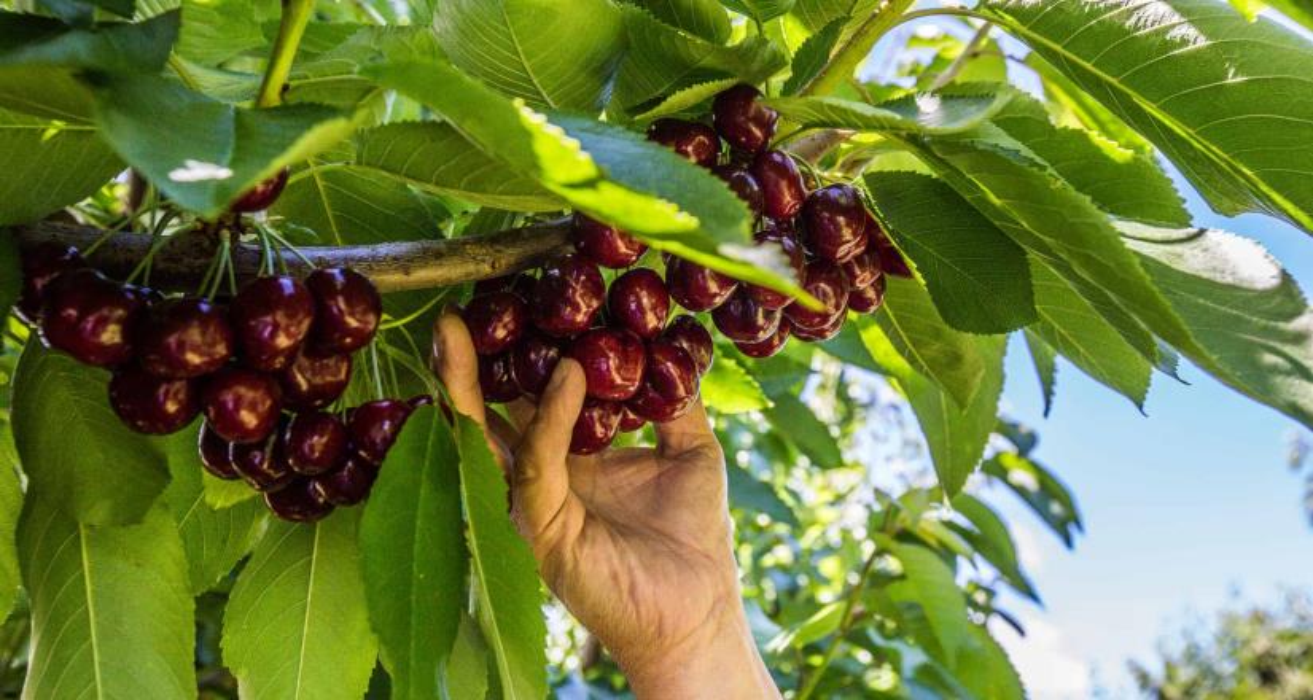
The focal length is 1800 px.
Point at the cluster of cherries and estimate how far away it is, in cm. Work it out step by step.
Position in the image: (643, 298)
Opposite edges: (484, 387), (860, 196)
Size in pixels = sqrt((860 - 484)^2 + (387 - 196)^2) = 422 px
True size ≈ 15.2 cm
Distance = focal length * true size / size in pixels = 1800 * 15.2 / 422 = 64.8 cm
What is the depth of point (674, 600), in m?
0.85
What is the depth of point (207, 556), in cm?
69.0
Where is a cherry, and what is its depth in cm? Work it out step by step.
Position in the image: (89, 317)
Opposite edges: (50, 283), (131, 353)
Size in pixels = sqrt((131 - 50)^2 + (353 - 283)^2) = 107 px
True size ≈ 3.3 cm
Distance = focal length * true size / size in pixels = 1800 * 3.3 / 107 = 55.5 cm
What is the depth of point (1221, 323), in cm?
55.5
